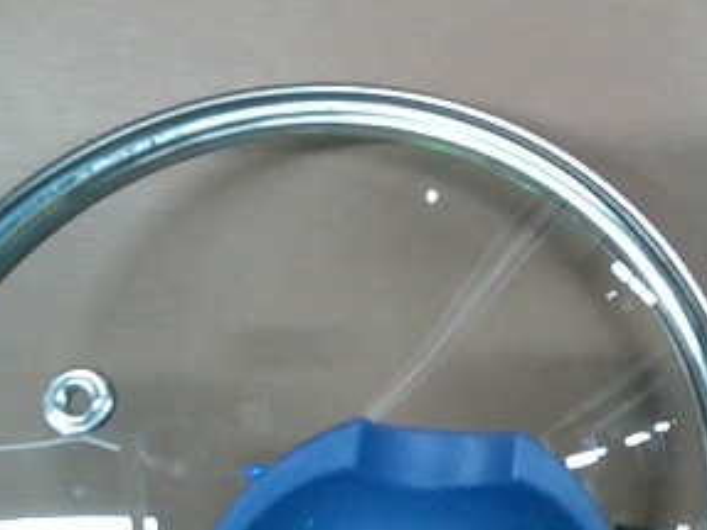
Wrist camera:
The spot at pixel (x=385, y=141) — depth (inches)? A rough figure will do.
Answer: 8 in.
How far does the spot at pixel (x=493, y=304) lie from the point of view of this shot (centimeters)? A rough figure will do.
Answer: 21 cm.
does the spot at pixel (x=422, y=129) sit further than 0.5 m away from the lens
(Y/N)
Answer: N.
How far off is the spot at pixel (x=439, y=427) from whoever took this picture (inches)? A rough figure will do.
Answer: 8 in.
